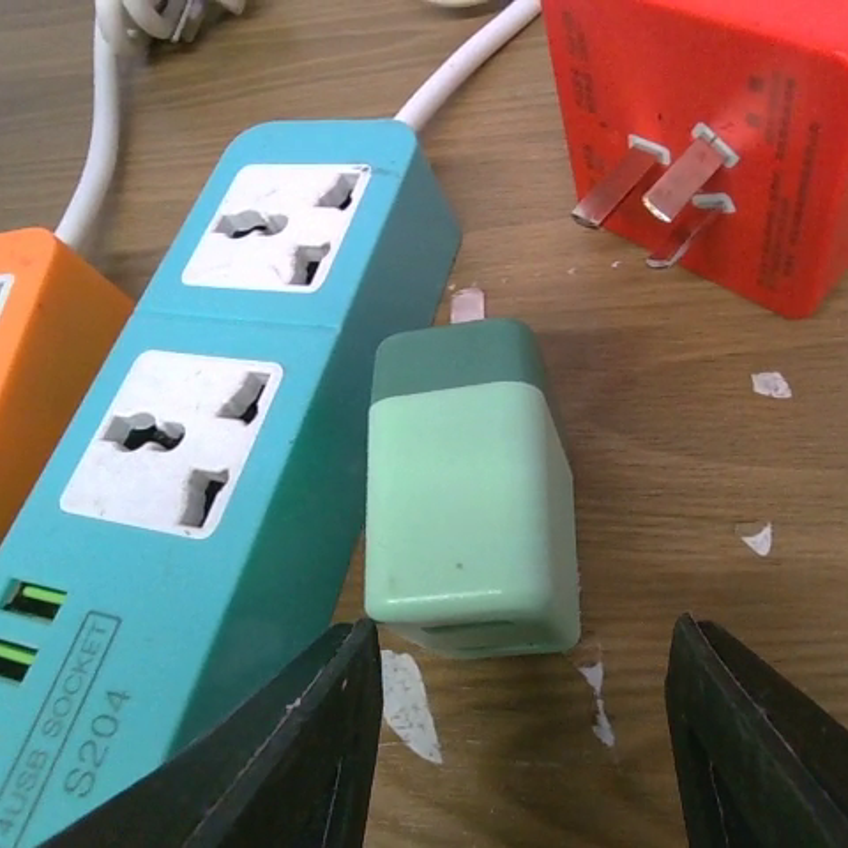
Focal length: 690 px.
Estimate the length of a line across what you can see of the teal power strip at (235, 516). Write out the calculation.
Physical span ≈ 5.8 cm
Endpoints: (72, 424), (342, 577)
Span in the image = √((342 - 72)² + (577 - 424)²) = 310 px
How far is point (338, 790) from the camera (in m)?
0.080
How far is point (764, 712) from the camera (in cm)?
6.6
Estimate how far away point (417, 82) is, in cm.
20.5
